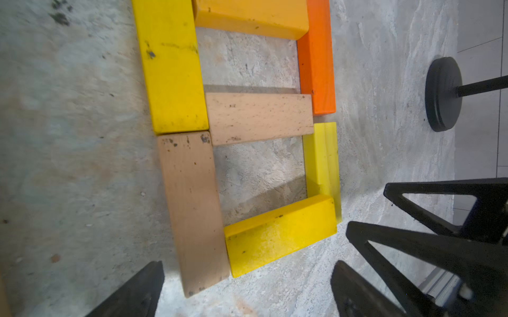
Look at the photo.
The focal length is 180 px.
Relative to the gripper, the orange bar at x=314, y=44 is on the right.
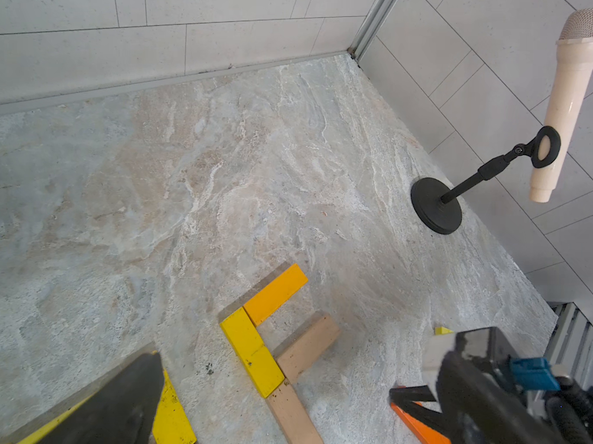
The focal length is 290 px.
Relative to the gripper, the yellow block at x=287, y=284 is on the left.
